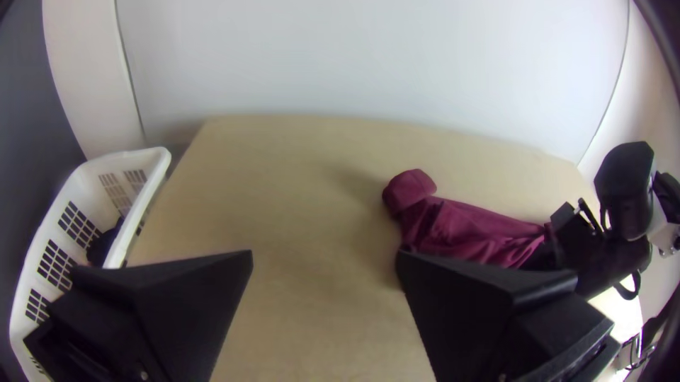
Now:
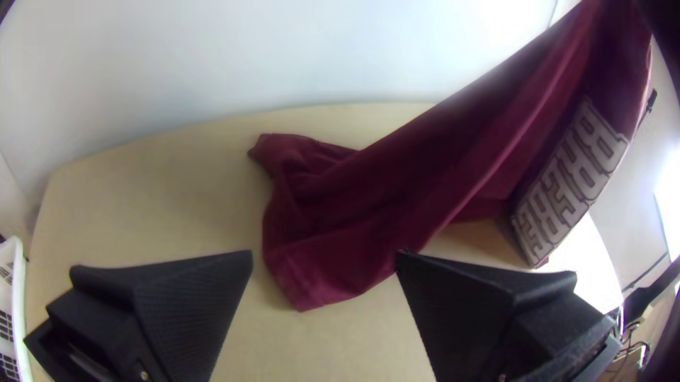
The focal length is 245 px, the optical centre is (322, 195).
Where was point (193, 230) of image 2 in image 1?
[363, 178]
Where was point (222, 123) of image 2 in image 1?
[376, 123]
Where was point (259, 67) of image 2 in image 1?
[402, 92]
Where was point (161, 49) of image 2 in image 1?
[336, 58]
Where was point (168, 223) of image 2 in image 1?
[344, 170]
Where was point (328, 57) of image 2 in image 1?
[449, 97]
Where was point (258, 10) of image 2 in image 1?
[410, 51]
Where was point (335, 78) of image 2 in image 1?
[451, 113]
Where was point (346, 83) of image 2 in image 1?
[457, 119]
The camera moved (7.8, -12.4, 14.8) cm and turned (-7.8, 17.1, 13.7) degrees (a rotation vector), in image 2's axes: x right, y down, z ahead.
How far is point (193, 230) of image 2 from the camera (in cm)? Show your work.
In image 1: (363, 178)
Lens distortion: too large to triangulate
Depth ≈ 24.6 cm
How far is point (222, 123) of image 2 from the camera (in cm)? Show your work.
In image 1: (376, 123)
Lens distortion: too large to triangulate
Depth ≈ 35.9 cm
